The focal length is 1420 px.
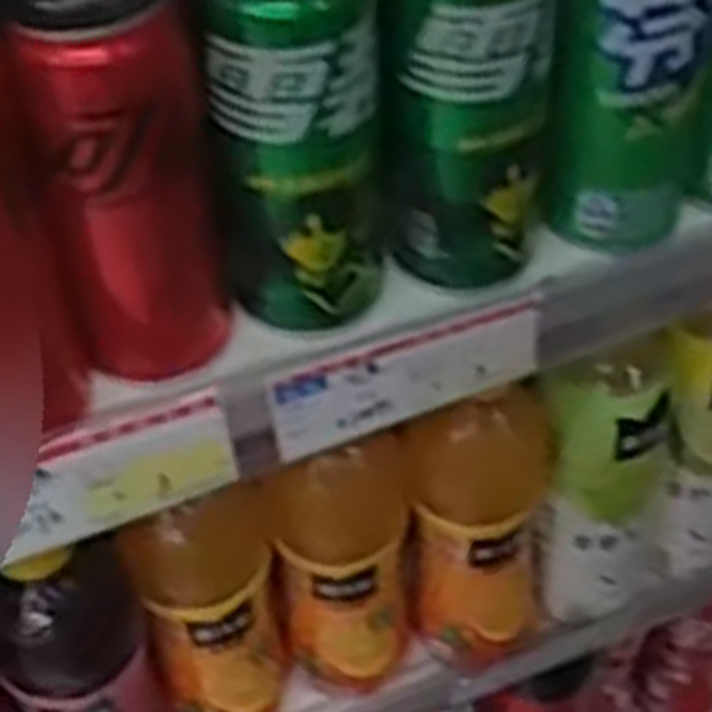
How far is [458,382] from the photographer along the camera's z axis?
53.2 cm

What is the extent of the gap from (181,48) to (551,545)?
32.7 cm

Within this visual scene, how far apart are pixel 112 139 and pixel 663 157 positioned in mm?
197

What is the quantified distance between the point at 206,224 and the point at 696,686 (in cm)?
57.4

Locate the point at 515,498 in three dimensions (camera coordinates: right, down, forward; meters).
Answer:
(0.072, 0.064, 0.636)

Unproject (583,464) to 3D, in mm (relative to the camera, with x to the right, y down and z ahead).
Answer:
(100, 47, 617)

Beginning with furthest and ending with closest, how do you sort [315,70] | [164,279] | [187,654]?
1. [187,654]
2. [164,279]
3. [315,70]

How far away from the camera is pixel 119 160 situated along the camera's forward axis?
44.0 cm

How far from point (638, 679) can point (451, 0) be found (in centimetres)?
58.8

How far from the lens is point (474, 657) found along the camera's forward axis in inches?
26.44

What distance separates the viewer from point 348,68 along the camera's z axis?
443 millimetres

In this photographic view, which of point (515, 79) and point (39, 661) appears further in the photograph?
point (39, 661)

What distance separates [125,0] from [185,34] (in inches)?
0.82

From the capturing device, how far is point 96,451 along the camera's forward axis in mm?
489

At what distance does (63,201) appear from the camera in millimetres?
450

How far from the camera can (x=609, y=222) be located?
21.09 inches

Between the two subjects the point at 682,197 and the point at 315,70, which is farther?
the point at 682,197

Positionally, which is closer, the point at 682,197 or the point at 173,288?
the point at 173,288

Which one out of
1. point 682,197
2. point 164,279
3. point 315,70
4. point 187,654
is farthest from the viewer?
point 187,654

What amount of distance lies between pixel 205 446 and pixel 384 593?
18.2 centimetres

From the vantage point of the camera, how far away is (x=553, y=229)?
0.550m

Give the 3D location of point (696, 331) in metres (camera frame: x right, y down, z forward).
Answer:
(0.149, -0.011, 0.614)

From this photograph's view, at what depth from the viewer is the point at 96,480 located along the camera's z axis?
0.494 m
